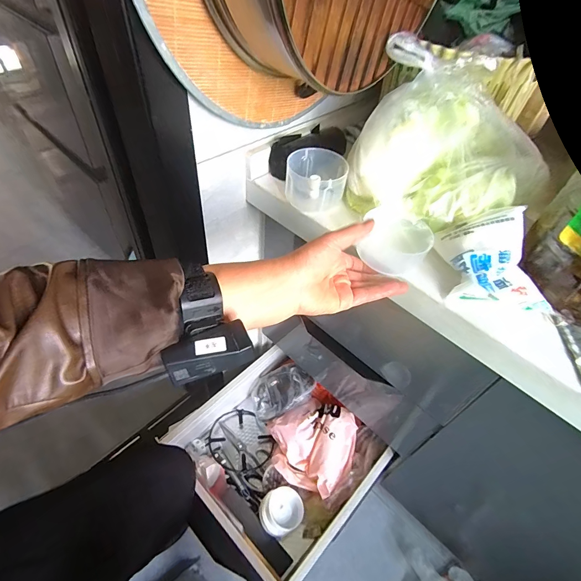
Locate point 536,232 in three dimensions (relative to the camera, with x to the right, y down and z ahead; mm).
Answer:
(307, -73, 438)

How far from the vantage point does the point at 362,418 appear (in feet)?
2.82

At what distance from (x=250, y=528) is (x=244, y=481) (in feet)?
0.30

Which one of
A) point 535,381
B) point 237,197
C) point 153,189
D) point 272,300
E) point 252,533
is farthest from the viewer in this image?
point 252,533

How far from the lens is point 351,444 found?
81.2cm

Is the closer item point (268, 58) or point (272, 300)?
point (272, 300)

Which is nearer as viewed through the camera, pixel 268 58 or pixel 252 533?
pixel 268 58

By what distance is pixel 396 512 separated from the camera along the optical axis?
0.94m

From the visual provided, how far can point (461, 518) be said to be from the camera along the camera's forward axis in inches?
36.87

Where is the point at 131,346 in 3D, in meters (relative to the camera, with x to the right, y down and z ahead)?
(-0.116, 0.041, 0.257)

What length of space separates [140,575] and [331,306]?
84.0 cm

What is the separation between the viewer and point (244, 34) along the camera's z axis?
391mm

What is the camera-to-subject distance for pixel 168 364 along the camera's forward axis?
0.27 metres

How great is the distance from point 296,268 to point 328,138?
1.161 feet

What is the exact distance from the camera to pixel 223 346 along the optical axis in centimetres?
28.2

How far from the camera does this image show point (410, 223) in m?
0.47

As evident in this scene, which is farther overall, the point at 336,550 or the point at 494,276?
the point at 336,550

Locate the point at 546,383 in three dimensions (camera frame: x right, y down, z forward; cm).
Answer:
(27.8, 10.1, 38.2)

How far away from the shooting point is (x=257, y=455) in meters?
0.87

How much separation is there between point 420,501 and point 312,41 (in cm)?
113.1

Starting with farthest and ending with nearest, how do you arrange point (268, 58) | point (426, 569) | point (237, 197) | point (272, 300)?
point (426, 569)
point (237, 197)
point (268, 58)
point (272, 300)

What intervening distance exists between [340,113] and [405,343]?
64.4 centimetres

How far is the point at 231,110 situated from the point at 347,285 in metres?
0.27
